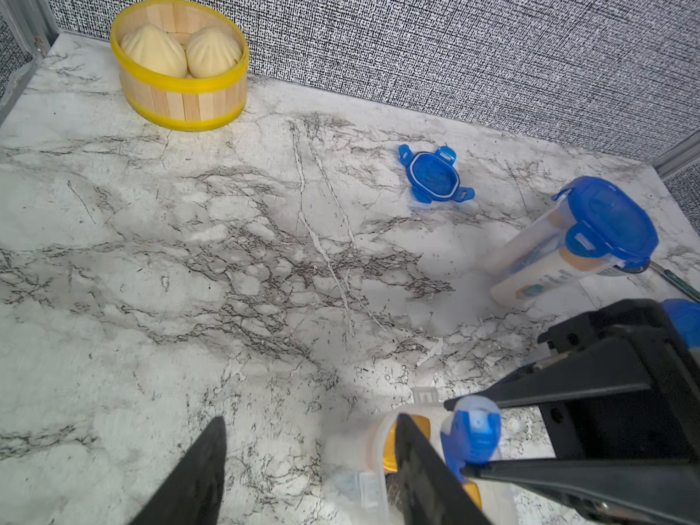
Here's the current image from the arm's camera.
Is the blue lid seen at <614, 229> found on the right side of the jaws from the camera's view? Yes or no?
Answer:
yes
In the approach direction, what's the distance between the fingertips and the blue lid seen at <614, 229>, in mm? Digits only.
Answer:
190
